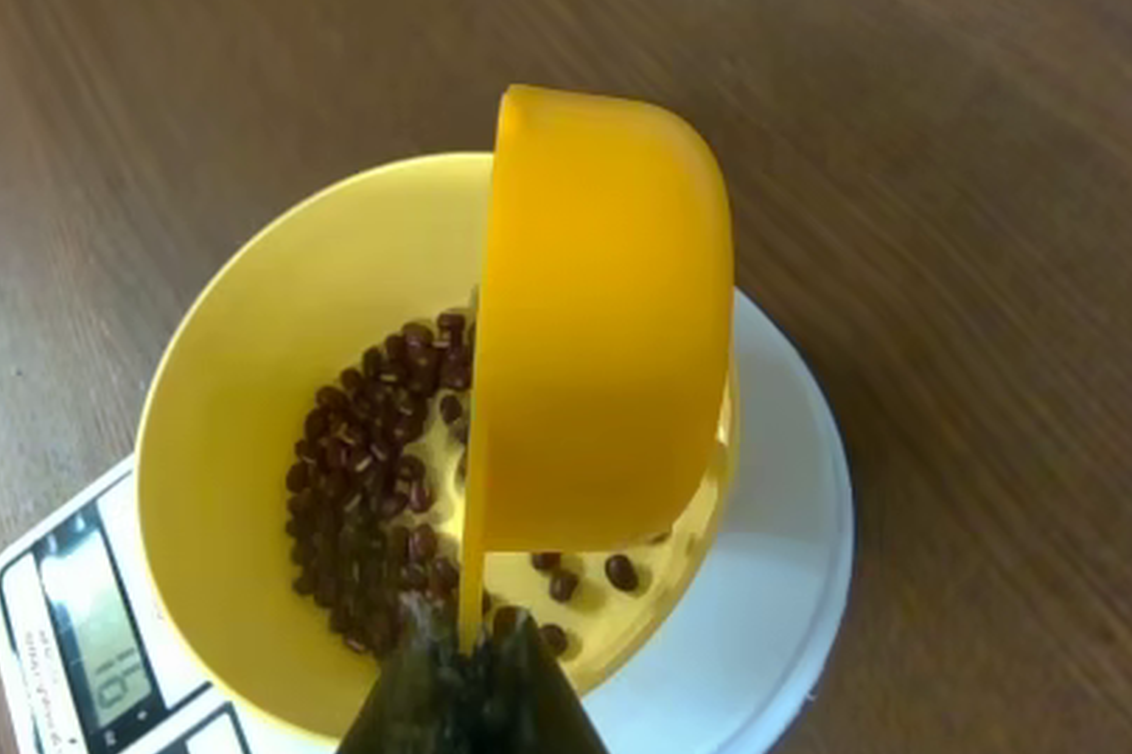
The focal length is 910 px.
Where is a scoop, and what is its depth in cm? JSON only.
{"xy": [609, 273], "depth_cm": 10.7}
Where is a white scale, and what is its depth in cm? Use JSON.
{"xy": [147, 752], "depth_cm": 22.3}
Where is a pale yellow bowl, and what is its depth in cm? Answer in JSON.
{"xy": [360, 264], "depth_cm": 21.7}
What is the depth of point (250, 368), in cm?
20.9
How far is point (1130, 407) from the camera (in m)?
0.222
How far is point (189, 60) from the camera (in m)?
0.371
